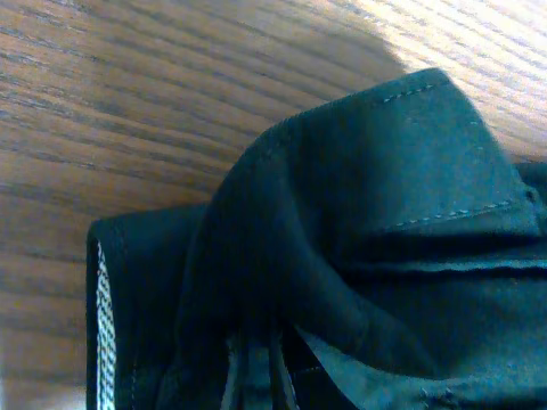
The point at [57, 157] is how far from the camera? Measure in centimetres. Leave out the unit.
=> 8.7
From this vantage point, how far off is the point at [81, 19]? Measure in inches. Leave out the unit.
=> 3.5
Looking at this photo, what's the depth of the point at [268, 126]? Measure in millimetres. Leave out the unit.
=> 109
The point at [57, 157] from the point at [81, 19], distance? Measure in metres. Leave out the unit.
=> 0.034
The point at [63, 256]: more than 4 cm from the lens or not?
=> yes
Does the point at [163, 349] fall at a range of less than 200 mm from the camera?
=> yes
